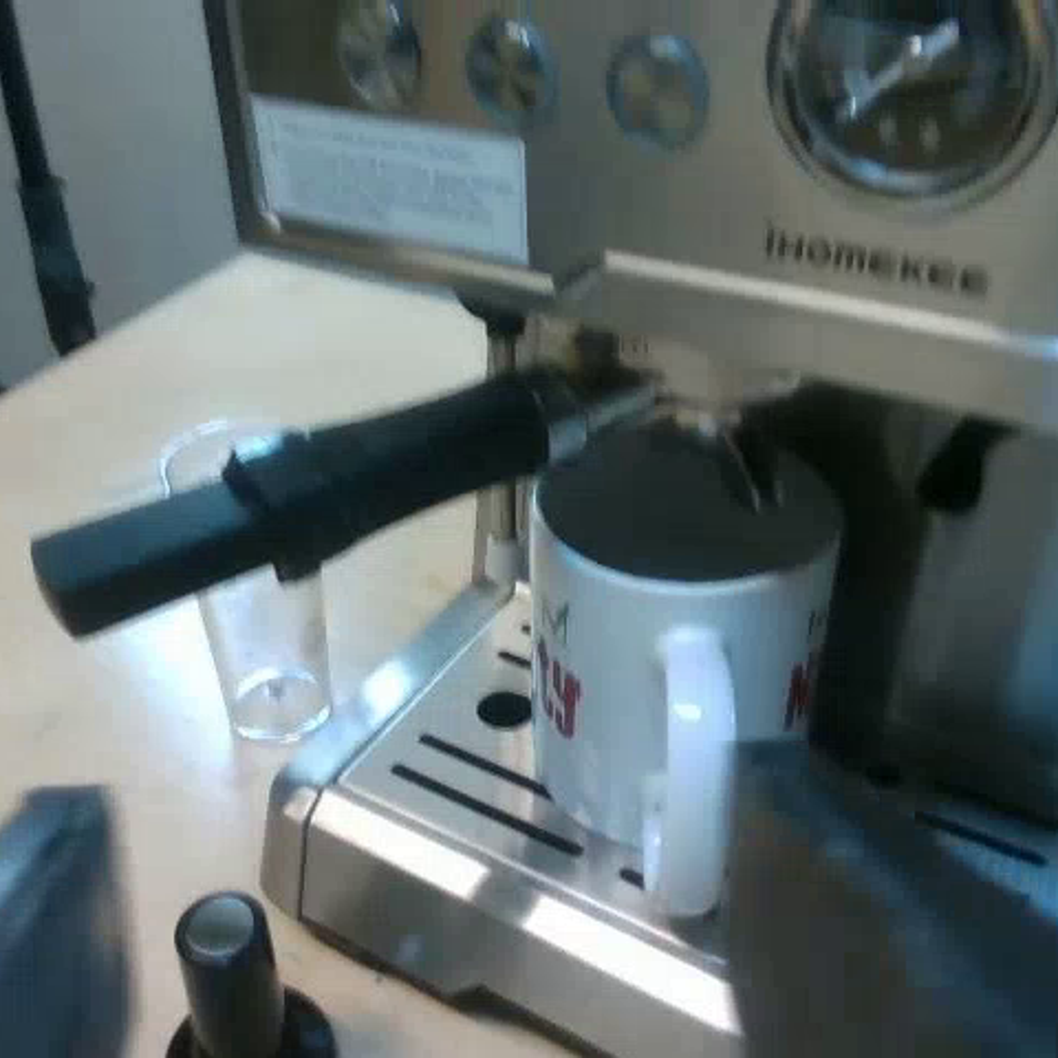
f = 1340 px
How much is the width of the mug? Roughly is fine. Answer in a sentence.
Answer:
I'd say 75mm.
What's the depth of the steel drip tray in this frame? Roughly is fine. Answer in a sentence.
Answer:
It's roughly 388mm from the lens.
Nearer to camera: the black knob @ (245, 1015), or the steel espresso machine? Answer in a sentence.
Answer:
The steel espresso machine is nearer the lens.
